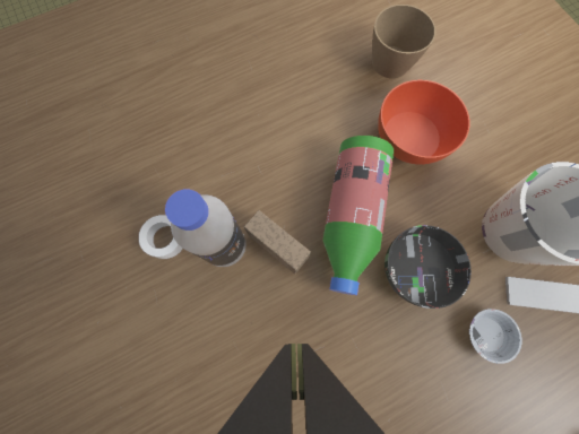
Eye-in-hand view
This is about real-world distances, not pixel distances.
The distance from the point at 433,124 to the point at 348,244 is 23.0 cm.
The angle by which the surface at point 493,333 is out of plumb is 90°.
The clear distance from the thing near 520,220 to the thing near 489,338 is 6.1 cm.
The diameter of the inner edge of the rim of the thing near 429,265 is 9.0 cm.
